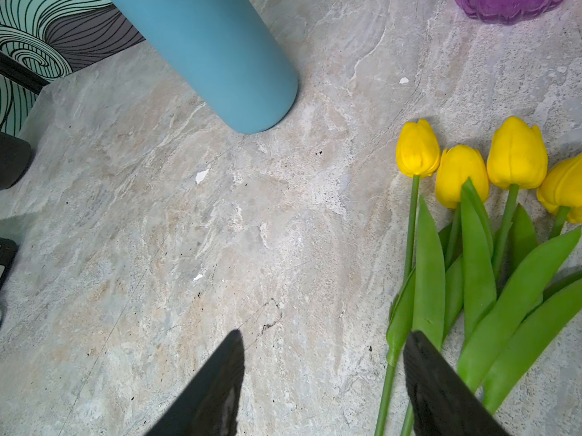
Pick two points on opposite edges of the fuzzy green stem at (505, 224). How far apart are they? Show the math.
Actual size: about 5.9 cm
Edges: (493, 274), (516, 183)
Size in the image = sqrt((516 - 493)^2 + (274 - 183)^2) = 94 px
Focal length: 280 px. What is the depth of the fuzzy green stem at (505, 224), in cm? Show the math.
Depth = focal length * actual size / size in the image = 280 * 5.9 / 94 = 17.6 cm
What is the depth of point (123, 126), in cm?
46.2
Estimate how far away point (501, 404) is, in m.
0.165
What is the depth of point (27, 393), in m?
0.316
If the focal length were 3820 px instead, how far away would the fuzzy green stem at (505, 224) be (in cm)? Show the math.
Depth = focal length * actual size / size in the image = 3820 * 5.9 / 94 = 239.8 cm
